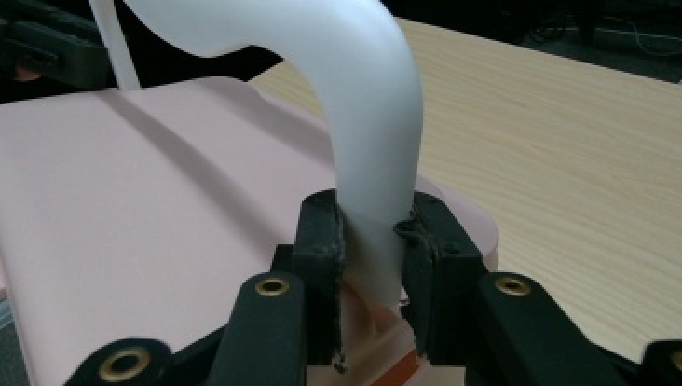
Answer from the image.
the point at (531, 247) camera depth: 12.6 in
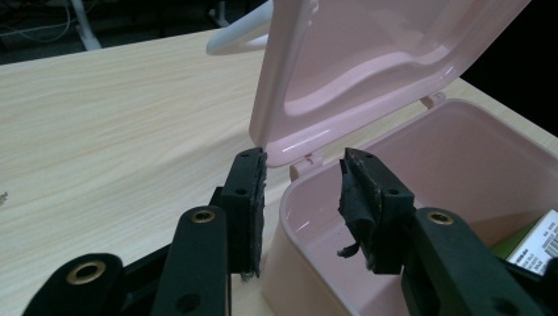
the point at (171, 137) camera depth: 13.1 in
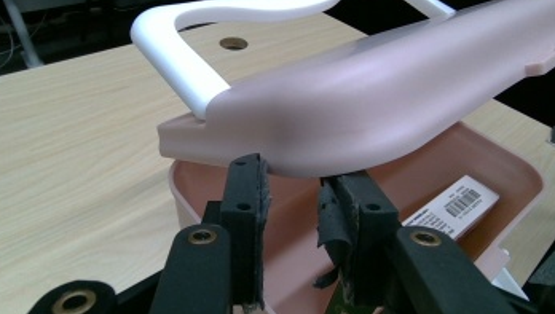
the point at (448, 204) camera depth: 10.2 in
